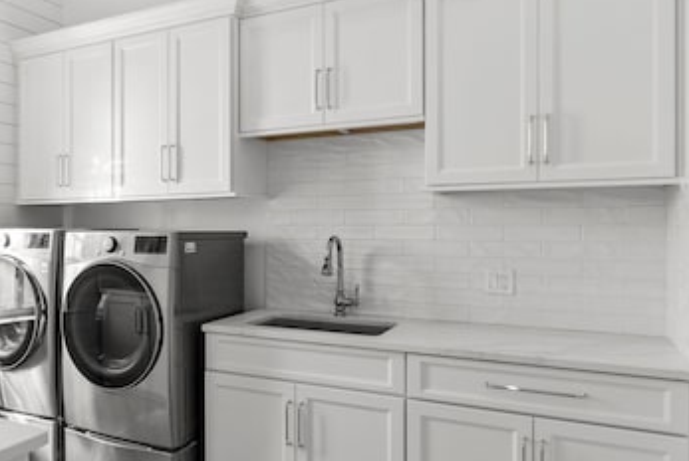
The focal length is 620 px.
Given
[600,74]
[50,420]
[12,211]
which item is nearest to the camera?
[600,74]

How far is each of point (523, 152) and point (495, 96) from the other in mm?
240

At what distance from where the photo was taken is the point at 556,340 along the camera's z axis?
2.53 m

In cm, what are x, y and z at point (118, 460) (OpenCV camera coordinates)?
(-104, 106, 272)

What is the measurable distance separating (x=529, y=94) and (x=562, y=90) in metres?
0.11

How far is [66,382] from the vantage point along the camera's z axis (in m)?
2.83

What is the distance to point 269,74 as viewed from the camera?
284 cm

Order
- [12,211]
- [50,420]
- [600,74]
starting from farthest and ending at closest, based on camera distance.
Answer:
[12,211]
[50,420]
[600,74]

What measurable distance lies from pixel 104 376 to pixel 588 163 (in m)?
2.20

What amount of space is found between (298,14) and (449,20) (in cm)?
67

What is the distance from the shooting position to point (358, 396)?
246 cm

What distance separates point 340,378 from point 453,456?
1.59 feet

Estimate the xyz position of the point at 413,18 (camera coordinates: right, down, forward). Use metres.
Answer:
(0.27, -0.86, 2.60)

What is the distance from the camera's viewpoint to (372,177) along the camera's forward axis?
10.0ft

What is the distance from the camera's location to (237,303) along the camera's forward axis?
311 centimetres

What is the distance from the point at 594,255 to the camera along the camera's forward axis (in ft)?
9.03

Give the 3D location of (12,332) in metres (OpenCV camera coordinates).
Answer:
(-1.70, 0.53, 2.95)

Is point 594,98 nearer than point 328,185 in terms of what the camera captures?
Yes

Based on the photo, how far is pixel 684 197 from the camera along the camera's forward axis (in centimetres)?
234

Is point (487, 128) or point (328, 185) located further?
point (328, 185)

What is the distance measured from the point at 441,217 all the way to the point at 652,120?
92cm

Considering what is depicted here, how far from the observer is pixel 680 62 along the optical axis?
2307mm
